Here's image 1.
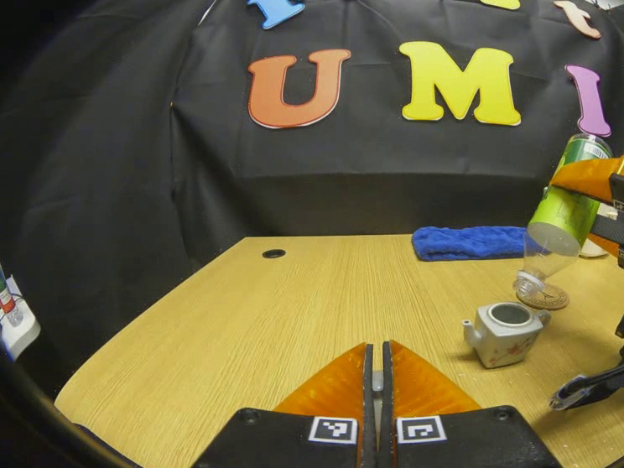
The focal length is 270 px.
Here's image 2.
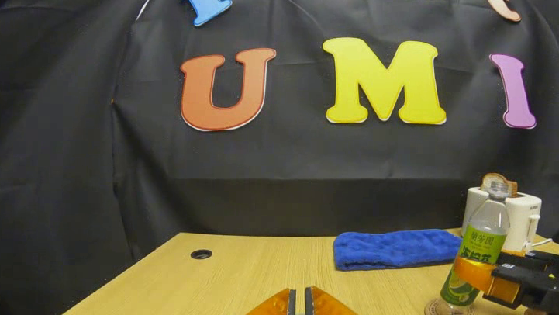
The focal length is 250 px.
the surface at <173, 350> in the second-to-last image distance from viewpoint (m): 0.276
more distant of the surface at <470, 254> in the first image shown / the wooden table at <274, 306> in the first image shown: surface at <470, 254> in the first image shown
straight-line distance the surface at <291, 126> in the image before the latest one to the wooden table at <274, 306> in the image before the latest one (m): 0.541
